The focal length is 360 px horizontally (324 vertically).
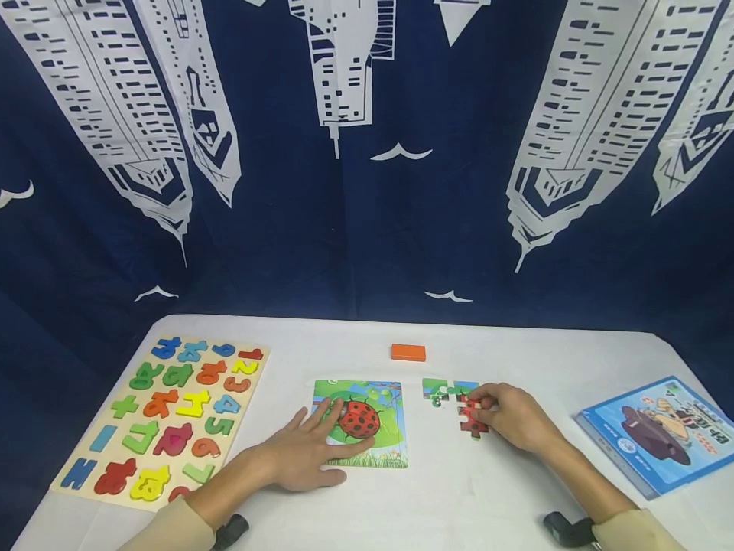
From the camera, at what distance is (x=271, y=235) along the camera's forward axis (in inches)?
22.62

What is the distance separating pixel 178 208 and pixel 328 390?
1.336ft

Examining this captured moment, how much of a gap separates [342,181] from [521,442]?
450 millimetres

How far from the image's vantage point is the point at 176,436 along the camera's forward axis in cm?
53.3

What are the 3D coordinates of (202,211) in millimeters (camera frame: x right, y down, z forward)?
(-249, -108, 536)

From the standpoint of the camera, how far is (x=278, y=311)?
73.0cm

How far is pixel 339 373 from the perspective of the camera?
640 mm

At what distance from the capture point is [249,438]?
0.543 m

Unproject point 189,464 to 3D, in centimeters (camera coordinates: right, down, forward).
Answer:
(-25.4, 30.1, 50.4)

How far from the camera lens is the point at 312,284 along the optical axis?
661 mm

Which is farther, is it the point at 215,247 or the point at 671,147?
the point at 215,247

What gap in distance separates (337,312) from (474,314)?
26.8cm

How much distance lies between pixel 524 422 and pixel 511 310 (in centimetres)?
26.8

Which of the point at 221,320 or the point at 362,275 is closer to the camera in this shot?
the point at 362,275

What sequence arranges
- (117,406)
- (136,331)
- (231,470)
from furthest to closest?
(136,331), (117,406), (231,470)

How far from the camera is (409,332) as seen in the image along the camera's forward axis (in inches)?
29.77

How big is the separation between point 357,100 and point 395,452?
530mm

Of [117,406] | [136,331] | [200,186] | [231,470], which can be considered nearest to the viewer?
[231,470]

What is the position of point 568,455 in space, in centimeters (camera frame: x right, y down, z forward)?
(24.0, 23.9, 45.5)

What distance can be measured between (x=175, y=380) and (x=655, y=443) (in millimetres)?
737

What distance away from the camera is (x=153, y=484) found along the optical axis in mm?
482

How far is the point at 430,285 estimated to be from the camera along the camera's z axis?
2.176ft

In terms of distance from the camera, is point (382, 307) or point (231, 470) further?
point (382, 307)
